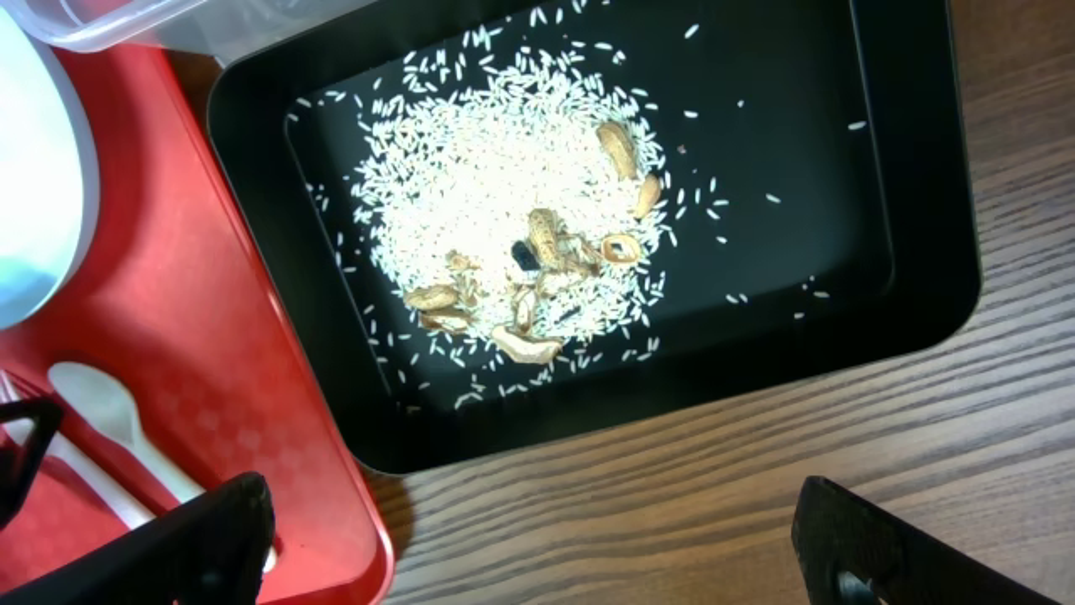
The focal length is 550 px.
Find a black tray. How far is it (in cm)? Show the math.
Position in the image: (830, 64)
Endpoints: (267, 265), (958, 109)
Apparent size = √((958 - 267)² + (265 - 109)²) = 708 px
Physical size ≈ 27.3 cm
Depth = focal length · physical size / apparent size = 550 · 27.3 / 708 = 21.2 cm
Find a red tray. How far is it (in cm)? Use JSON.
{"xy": [165, 316], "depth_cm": 28.2}
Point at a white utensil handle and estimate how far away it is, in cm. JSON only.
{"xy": [128, 510], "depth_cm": 30.9}
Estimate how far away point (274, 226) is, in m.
0.237
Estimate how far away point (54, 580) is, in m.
0.059
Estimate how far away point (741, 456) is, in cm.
27.3
